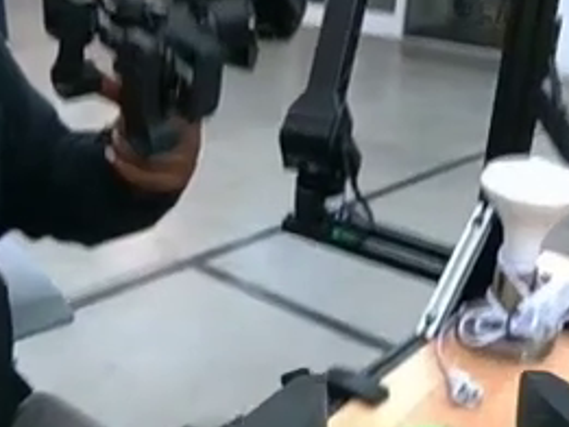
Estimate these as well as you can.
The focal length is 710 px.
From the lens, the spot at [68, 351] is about 219 cm away.
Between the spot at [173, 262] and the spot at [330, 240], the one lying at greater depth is the spot at [173, 262].
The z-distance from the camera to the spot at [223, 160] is 407 cm.
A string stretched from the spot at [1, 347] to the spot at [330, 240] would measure 39 cm.
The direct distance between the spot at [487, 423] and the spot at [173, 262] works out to 234 cm.
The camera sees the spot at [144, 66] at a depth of 49 cm.
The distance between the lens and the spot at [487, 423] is 54 cm.
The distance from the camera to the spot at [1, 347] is 67 cm.
